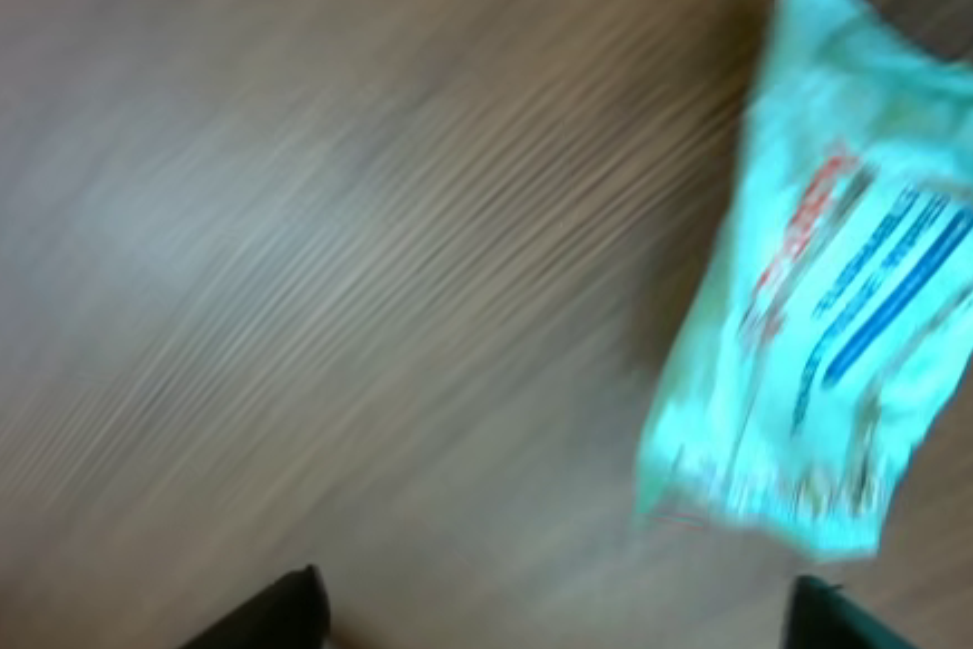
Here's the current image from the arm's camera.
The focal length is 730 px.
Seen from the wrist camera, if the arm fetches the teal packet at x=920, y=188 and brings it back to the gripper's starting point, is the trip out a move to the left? no
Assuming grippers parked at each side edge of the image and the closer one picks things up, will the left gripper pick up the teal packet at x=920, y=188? no
